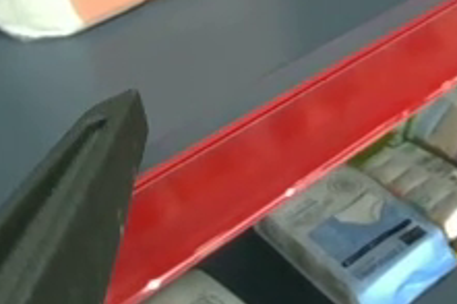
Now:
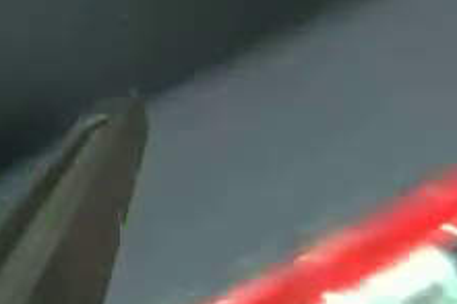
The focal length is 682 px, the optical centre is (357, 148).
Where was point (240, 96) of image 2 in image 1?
out of view
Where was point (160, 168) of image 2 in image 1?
out of view
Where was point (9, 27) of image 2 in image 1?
out of view
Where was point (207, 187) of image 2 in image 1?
out of view
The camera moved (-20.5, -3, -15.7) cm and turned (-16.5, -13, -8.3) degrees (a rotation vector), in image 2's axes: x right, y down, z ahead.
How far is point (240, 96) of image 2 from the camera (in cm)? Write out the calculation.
Same point in image 1: out of view, so can't triangulate
Depth by eye ~ 45.1 cm
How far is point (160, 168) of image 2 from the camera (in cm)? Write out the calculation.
Same point in image 1: out of view, so can't triangulate
Depth by eye ~ 42.9 cm
